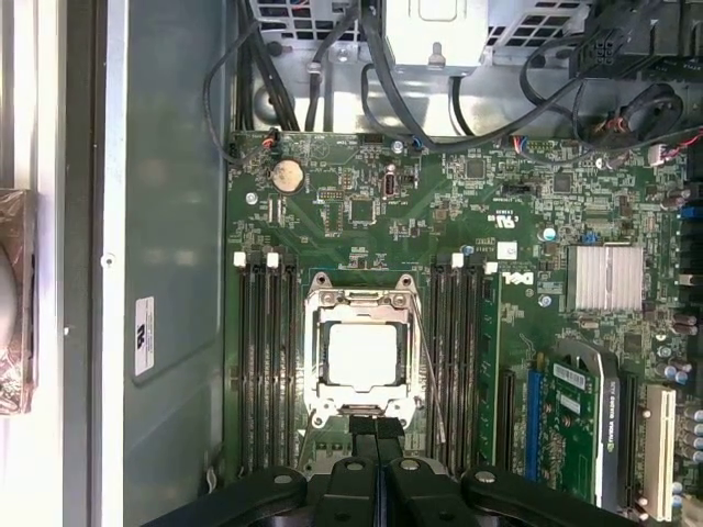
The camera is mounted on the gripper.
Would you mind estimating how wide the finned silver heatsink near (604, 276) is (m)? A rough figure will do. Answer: Maybe 0.05 m.
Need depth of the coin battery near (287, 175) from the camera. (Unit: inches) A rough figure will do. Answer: Somewhere near 11 in.
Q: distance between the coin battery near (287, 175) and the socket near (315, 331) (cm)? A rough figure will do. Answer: Somewhere around 10 cm.
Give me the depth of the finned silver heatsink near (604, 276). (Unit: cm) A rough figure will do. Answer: Looks like 28 cm.
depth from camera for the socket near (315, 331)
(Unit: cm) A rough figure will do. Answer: The depth is 29 cm.
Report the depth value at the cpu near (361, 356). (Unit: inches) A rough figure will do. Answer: Estimated at 11 in.
